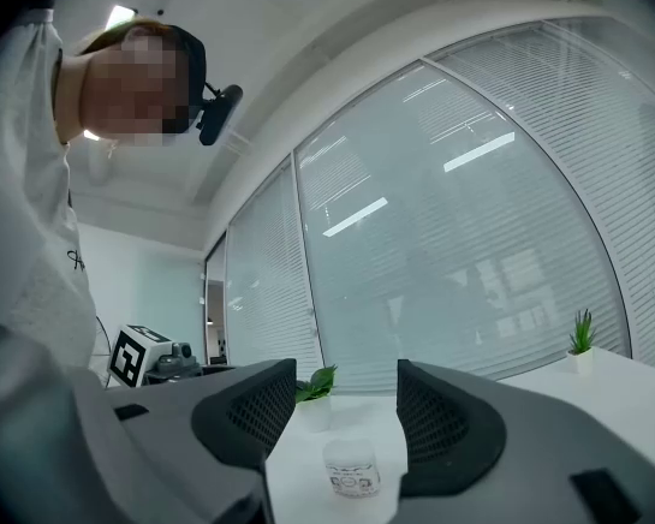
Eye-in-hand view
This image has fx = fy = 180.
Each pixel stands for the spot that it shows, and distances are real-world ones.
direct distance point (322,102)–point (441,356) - 1707 mm
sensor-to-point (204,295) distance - 2105 mm
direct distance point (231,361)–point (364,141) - 1726 mm
